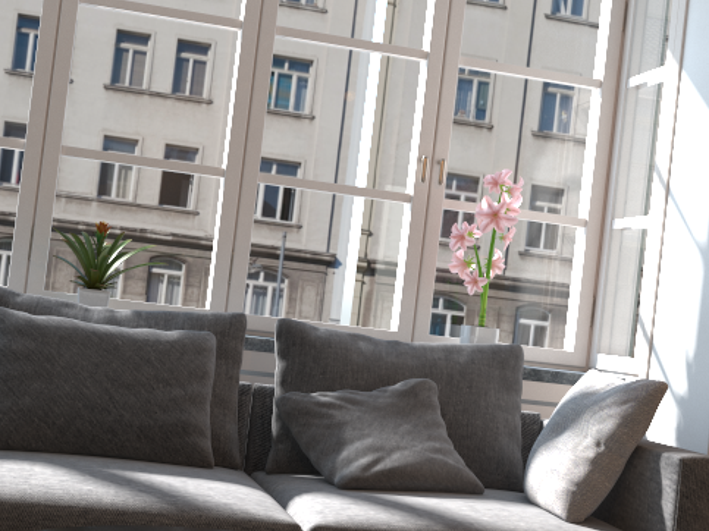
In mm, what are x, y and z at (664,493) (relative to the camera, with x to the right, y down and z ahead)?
(805, 594, 3367)

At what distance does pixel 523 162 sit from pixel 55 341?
51.6m

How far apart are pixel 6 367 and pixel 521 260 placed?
51.2 metres

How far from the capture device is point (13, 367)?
360 cm

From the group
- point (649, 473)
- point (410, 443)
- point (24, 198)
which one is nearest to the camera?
point (649, 473)

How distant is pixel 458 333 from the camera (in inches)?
2137

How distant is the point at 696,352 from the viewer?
161 inches

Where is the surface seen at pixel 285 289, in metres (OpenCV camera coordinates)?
(-3.07, 1.08, 57.75)

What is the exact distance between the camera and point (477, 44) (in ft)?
181

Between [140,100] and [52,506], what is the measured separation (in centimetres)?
5716

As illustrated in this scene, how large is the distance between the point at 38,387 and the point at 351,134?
54756 mm

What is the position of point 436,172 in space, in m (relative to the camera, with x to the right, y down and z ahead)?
(0.30, -0.34, 4.76)

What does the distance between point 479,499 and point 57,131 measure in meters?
1.95

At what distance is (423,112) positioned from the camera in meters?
4.75

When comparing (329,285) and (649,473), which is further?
(329,285)

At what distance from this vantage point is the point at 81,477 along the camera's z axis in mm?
3187

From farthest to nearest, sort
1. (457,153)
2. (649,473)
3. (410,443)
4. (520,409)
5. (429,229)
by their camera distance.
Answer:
1. (457,153)
2. (429,229)
3. (520,409)
4. (410,443)
5. (649,473)

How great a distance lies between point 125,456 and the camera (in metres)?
3.62

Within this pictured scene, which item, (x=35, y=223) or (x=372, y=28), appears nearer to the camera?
(x=35, y=223)

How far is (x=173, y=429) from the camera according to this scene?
3.63 m

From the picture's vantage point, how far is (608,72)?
492 centimetres

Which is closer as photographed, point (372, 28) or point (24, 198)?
point (24, 198)

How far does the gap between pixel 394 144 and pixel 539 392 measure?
51.3m
